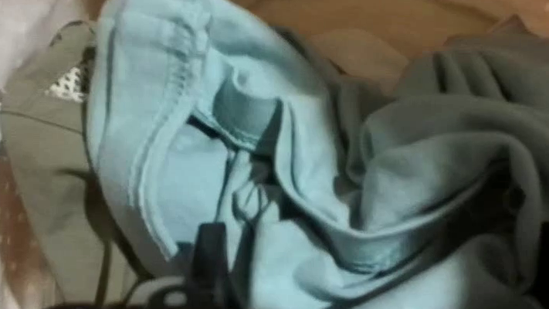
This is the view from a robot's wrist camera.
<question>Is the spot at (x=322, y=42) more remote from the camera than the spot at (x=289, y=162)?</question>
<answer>yes</answer>
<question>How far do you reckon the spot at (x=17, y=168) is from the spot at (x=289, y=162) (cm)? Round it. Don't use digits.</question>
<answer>nine centimetres</answer>
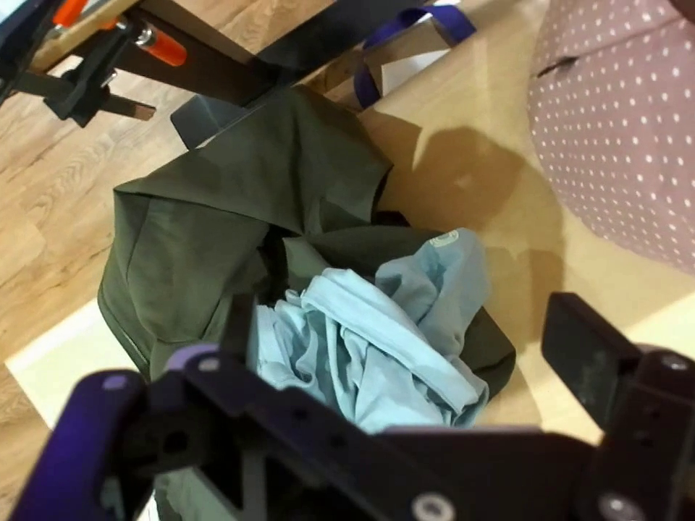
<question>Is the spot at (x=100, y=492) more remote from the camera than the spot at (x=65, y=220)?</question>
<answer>no</answer>
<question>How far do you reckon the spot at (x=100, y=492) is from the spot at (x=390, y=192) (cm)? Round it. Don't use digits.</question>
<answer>fifty-five centimetres</answer>
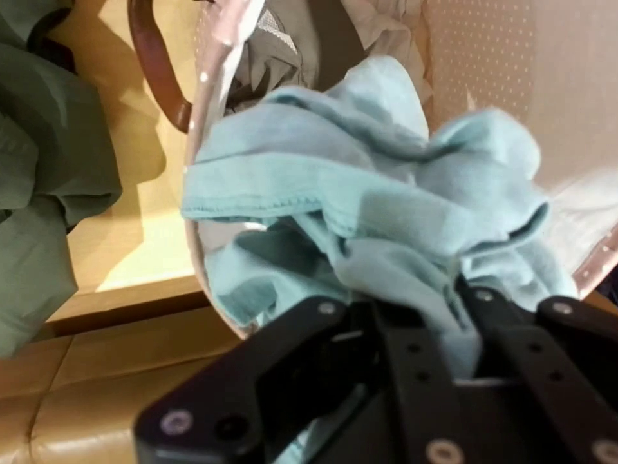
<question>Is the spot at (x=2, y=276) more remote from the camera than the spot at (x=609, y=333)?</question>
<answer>yes</answer>
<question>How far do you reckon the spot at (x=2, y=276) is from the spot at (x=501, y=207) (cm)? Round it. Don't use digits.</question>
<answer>sixty-seven centimetres</answer>
